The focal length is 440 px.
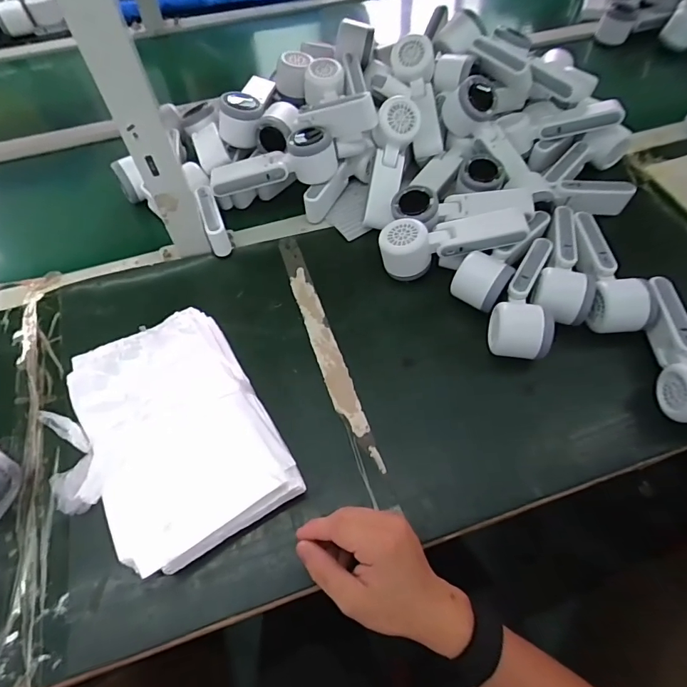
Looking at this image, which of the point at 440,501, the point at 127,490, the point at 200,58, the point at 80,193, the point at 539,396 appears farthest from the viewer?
the point at 80,193

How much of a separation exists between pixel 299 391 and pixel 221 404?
3.38 inches

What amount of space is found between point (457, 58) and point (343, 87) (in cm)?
16.1

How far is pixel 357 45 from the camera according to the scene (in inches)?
25.89

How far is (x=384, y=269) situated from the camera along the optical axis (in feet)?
1.813

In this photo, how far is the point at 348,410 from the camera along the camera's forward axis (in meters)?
0.461

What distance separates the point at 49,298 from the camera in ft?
1.733

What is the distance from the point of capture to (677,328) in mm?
447

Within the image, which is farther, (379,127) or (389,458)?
(379,127)

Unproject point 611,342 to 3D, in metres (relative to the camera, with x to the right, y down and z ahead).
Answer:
(0.307, -0.001, 0.506)

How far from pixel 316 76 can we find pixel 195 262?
31.7 cm

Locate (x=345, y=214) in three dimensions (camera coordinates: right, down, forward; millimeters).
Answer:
(3, -178, 611)

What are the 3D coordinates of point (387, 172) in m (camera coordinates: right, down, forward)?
(0.057, -0.221, 0.573)

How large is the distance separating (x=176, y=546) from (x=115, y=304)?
0.973 feet

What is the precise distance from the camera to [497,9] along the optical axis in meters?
1.251

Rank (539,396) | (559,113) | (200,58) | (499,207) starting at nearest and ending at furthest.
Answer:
(539,396) < (499,207) < (559,113) < (200,58)

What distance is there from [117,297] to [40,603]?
31.3cm

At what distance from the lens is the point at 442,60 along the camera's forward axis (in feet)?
2.045

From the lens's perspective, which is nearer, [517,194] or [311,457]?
[311,457]

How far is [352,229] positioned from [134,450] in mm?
377

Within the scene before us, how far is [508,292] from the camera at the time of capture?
1.604 feet

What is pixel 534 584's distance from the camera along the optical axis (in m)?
1.050
